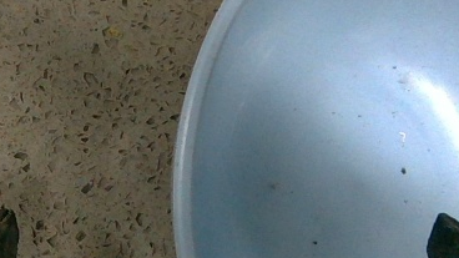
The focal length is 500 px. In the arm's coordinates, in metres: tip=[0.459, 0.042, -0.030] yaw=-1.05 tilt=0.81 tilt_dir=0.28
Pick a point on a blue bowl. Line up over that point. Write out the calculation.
Blue bowl: at (382, 81)
Going straight down, the gripper lands at: (175, 239)
Offset right in the picture ≈ 0.060 m
Offset up in the picture ≈ 0.048 m
Picture right, in the arm's axes = (cos(yaw), sin(yaw)) = (cos(-1.05), sin(-1.05)) = (0.498, -0.867)
Picture up, in the arm's axes = (-sin(yaw), cos(yaw)) = (0.867, 0.498)
Move = offset right · picture right + offset up · picture up = 0.060 · (0.498, -0.867) + 0.048 · (0.867, 0.498) = (0.071, -0.028) m
Target = tip + move = (0.459, 0.042) + (0.071, -0.028) = (0.530, 0.014) m
Length of the move = √(0.071² + (-0.028)²) = 0.076 m
Lined up to begin with (within 0.02 m)? 0.076 ≥ 0.02, so no
